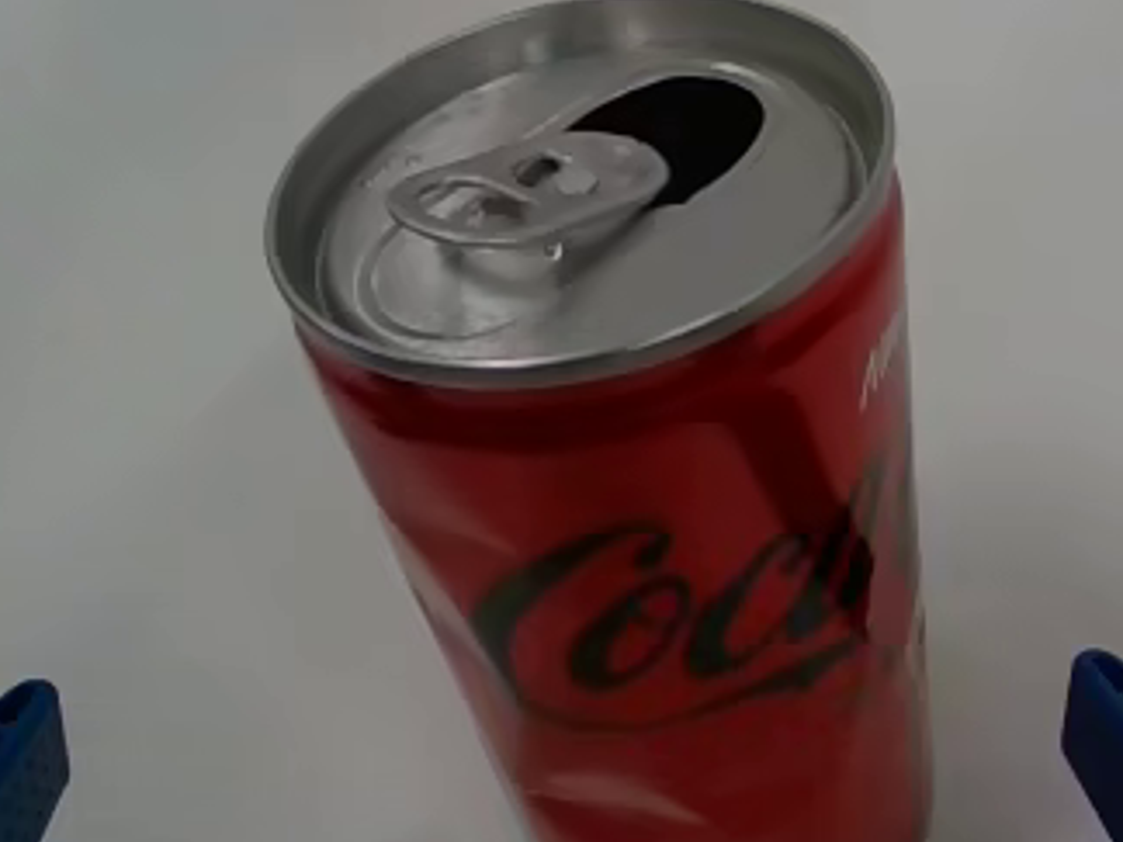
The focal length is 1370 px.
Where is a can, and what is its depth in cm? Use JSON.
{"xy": [622, 590], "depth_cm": 11.0}
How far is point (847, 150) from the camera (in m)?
0.111
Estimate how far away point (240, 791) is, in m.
0.194
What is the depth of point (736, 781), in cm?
12.9
